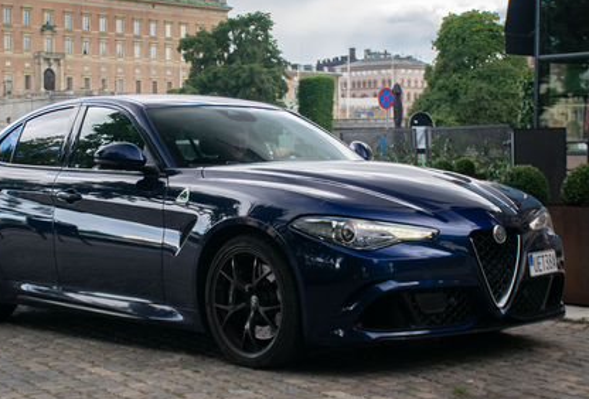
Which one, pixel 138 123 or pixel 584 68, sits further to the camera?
pixel 584 68

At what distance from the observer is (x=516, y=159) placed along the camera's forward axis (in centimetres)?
1375

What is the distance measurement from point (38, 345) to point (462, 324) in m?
2.66

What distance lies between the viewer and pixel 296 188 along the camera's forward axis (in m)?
4.93

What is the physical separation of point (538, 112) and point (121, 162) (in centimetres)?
1660

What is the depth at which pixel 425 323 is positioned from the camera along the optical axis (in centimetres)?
474

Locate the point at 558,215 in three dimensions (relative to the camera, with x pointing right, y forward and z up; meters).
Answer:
(1.96, 7.26, -0.12)

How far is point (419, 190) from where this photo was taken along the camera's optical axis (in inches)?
198

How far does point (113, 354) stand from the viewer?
554cm

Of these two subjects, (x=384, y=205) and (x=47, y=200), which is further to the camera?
(x=47, y=200)

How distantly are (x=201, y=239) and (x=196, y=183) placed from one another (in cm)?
36

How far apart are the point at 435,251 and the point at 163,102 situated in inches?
86.4

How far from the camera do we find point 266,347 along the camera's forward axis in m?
4.97

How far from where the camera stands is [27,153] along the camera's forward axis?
6579 mm

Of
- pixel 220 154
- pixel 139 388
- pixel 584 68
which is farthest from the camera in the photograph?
pixel 584 68

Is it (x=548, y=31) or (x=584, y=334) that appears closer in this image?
(x=584, y=334)

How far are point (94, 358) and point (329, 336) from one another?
1.52 meters

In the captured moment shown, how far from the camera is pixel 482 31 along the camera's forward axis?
66399 mm

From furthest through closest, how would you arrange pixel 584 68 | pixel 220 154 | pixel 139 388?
pixel 584 68, pixel 220 154, pixel 139 388

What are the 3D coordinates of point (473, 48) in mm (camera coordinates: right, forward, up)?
(12108, 66054, 10210)

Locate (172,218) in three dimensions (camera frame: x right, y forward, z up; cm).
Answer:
(-67, 528, -11)

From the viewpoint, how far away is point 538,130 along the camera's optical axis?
13778 mm

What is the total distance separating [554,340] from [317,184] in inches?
76.6
